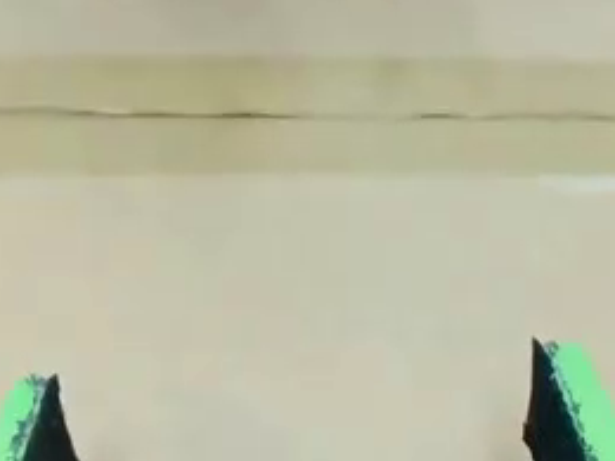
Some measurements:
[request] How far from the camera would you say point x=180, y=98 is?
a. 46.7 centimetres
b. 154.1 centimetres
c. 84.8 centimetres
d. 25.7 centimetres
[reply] d.
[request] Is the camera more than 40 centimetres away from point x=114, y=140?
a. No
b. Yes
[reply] a.
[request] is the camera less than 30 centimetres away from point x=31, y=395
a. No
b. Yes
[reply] b.
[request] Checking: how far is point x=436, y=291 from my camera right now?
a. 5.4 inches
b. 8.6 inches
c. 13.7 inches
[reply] b.
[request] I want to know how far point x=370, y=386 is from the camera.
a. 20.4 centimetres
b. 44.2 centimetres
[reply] a.
